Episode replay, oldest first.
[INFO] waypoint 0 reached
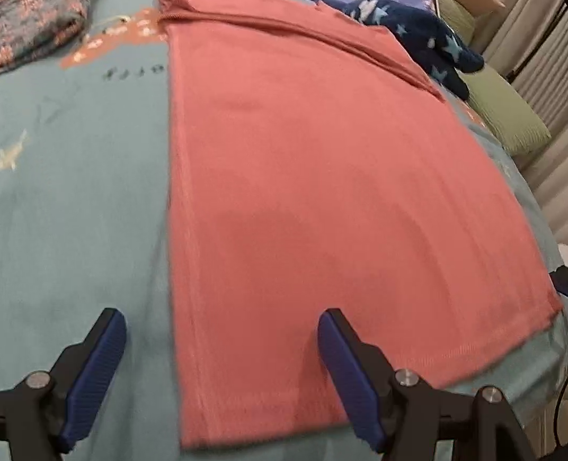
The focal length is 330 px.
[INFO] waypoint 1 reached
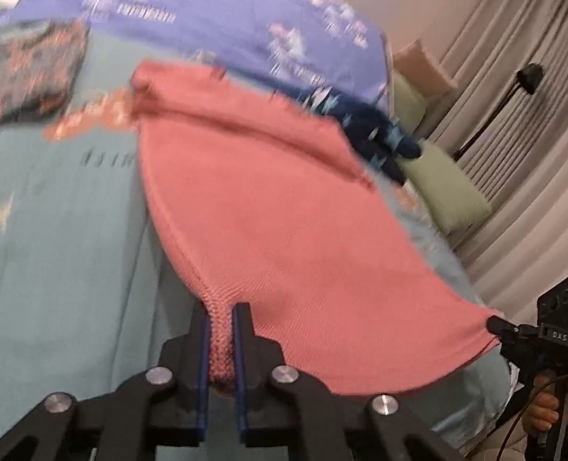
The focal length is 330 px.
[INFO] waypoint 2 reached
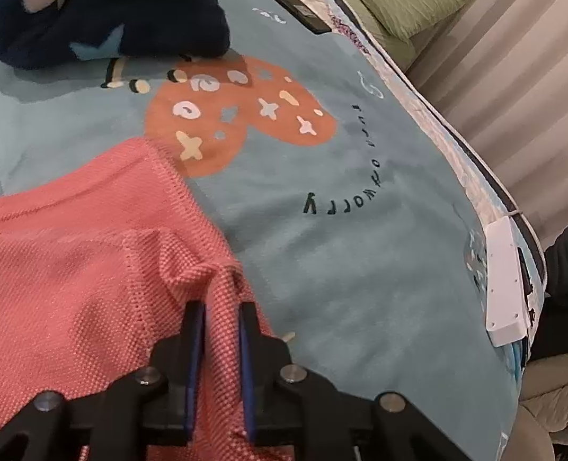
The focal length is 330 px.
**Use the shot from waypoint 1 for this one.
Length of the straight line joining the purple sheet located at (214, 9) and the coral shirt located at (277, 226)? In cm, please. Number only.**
96.0

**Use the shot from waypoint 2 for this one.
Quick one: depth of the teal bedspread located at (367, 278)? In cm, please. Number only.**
20.0

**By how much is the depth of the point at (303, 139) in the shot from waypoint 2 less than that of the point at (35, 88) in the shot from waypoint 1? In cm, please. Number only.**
7.4

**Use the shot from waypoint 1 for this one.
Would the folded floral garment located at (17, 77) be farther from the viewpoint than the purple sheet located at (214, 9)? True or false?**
False.

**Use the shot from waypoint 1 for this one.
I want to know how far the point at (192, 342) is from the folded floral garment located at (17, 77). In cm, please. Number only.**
48.9

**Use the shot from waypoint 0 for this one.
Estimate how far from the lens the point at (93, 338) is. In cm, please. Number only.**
8.3

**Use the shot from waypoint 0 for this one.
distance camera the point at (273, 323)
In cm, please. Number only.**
12.4

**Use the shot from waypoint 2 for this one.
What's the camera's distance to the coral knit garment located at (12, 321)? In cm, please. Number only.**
9.8

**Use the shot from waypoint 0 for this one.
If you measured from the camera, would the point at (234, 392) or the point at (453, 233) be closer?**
point at (234, 392)

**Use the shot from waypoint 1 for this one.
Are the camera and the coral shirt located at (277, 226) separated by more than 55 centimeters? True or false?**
False.

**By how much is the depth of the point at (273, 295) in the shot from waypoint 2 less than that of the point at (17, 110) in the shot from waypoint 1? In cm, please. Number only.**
10.7

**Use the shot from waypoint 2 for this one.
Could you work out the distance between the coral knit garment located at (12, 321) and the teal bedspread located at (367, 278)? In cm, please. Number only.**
19.4

